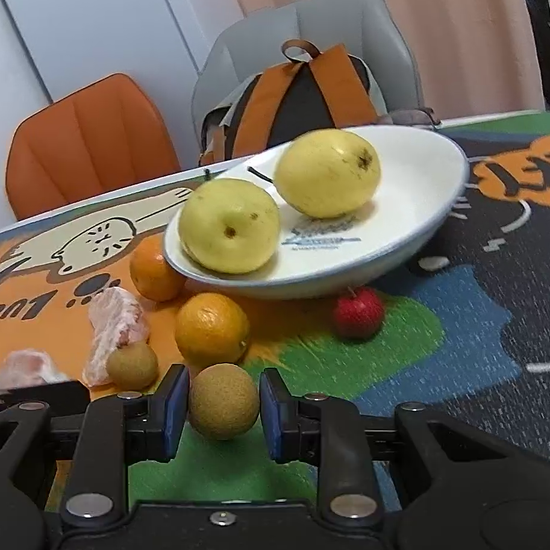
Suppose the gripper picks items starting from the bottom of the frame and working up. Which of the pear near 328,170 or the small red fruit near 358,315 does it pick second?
the pear

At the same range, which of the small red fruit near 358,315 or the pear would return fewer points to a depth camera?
the small red fruit

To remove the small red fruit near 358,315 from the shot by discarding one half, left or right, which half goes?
right

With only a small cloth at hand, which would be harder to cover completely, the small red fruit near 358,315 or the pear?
the pear

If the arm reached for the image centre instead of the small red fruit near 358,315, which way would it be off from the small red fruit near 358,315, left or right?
left

